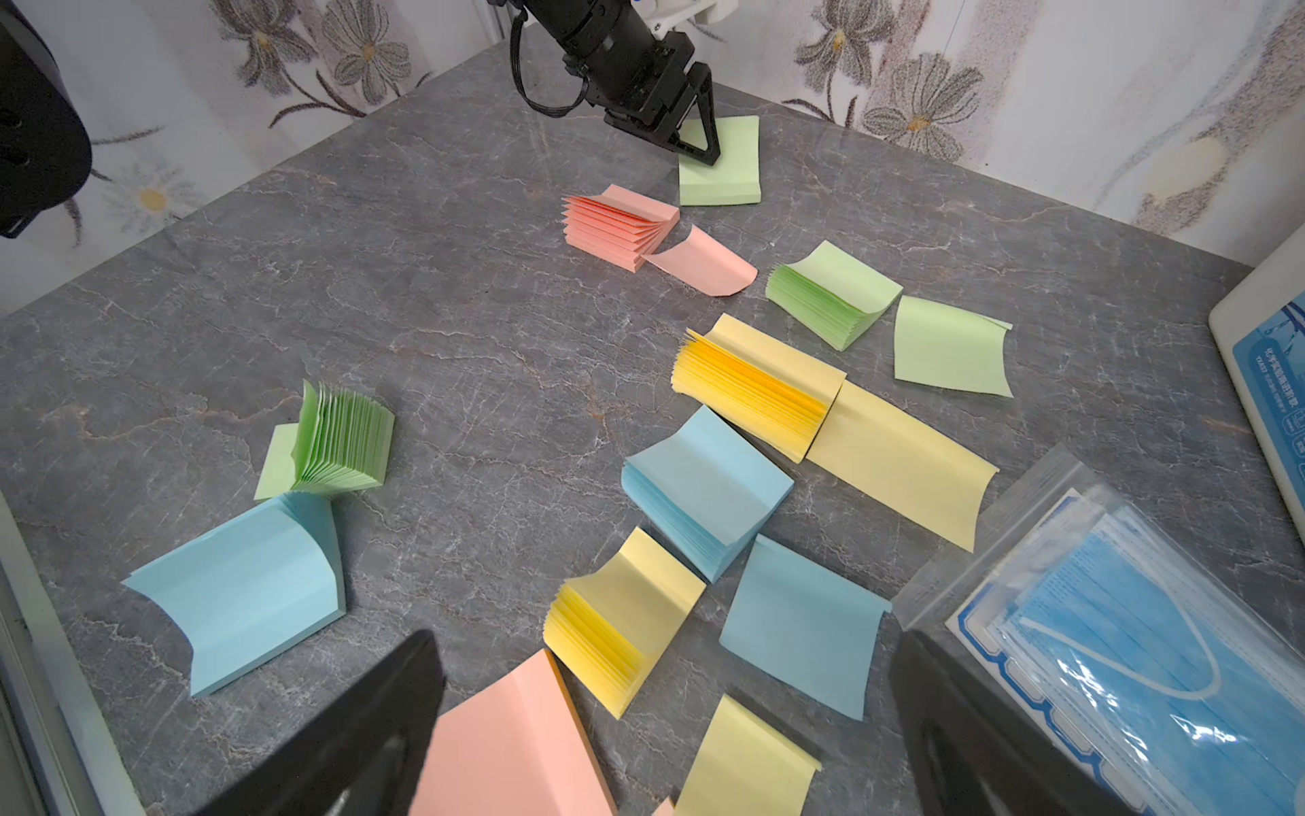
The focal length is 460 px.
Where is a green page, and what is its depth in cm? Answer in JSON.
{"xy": [950, 347], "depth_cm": 35.1}
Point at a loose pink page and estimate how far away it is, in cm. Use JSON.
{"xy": [702, 262], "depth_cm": 41.4}
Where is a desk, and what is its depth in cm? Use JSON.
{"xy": [459, 317], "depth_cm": 39.9}
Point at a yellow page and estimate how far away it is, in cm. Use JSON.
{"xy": [749, 762], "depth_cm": 22.7}
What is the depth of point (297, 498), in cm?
28.2
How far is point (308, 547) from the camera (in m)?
0.277
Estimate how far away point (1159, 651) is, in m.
0.234
